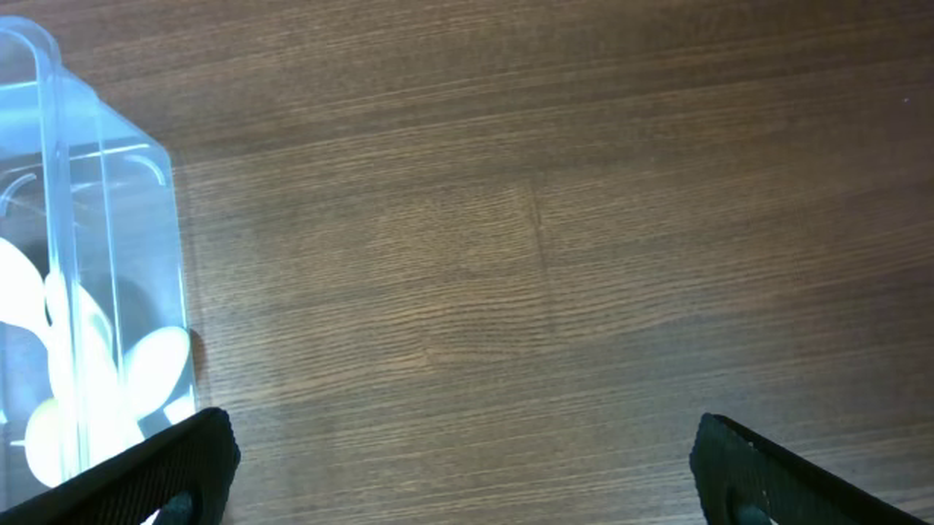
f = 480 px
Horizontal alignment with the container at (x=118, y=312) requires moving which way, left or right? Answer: Left.
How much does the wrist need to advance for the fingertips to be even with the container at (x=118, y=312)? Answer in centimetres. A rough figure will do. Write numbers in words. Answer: Sixteen centimetres.
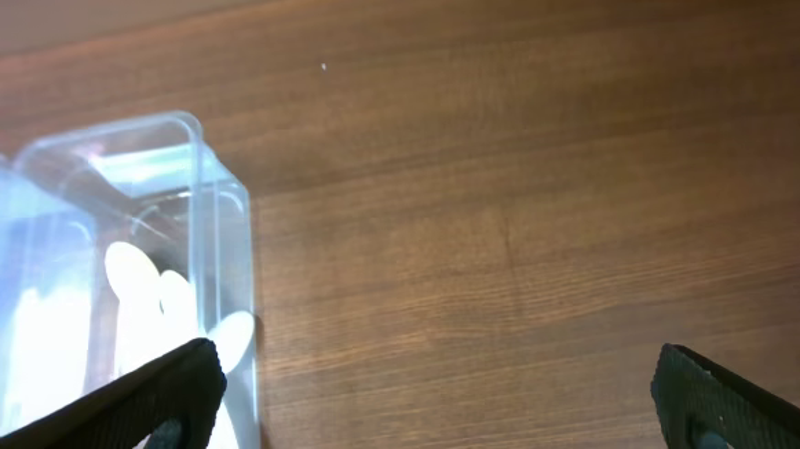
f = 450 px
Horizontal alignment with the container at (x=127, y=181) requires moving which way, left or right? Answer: Left.
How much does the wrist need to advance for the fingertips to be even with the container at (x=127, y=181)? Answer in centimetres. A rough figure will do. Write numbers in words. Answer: Twenty-six centimetres.
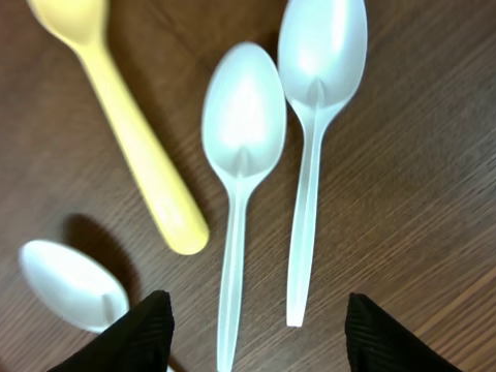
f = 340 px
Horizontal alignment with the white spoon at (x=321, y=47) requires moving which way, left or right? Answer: Right.
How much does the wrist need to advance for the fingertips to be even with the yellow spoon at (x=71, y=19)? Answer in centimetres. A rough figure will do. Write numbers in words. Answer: Nine centimetres.
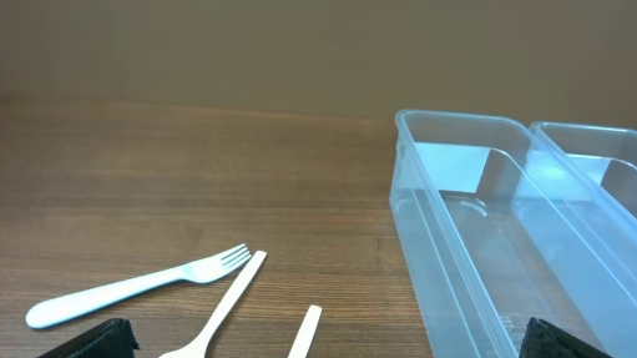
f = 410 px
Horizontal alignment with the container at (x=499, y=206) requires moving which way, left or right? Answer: Right.
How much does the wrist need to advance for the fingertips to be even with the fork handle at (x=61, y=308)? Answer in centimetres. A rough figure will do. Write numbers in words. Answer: Fifteen centimetres.
